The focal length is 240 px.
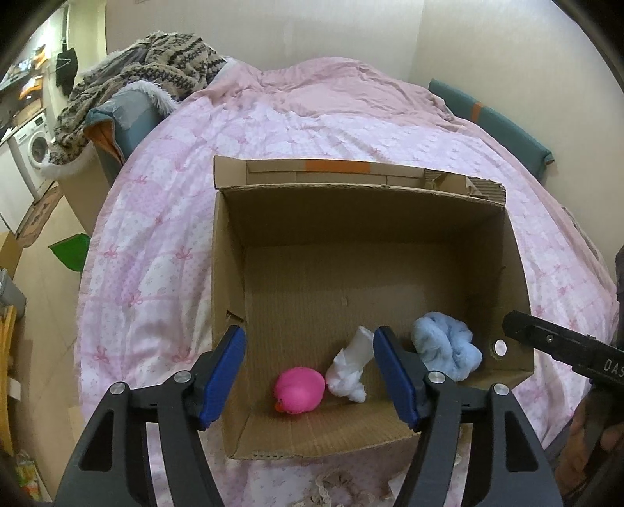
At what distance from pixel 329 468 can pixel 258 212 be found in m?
0.241

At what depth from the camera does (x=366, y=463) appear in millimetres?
168

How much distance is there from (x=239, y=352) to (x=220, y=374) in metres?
0.024

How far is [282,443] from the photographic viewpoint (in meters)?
0.130

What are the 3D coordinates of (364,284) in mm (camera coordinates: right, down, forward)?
(59, 21, 255)

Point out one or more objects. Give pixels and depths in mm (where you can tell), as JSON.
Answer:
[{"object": "pink toy", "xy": [299, 391], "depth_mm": 182}, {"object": "bed", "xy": [156, 234], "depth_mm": 287}, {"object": "cardboard box", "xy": [230, 273]}]

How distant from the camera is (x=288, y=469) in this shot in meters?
0.160

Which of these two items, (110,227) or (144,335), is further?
(110,227)

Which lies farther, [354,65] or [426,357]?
[354,65]

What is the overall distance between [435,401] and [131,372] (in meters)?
0.288

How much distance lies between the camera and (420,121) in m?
0.848

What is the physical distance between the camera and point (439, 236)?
262mm

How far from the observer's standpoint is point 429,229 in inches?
9.56

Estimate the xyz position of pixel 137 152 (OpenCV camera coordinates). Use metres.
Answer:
(-0.311, -0.204, 0.317)

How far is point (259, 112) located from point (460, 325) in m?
0.715

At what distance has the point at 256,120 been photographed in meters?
0.561

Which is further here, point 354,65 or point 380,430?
point 354,65

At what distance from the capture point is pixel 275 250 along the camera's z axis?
0.257 m
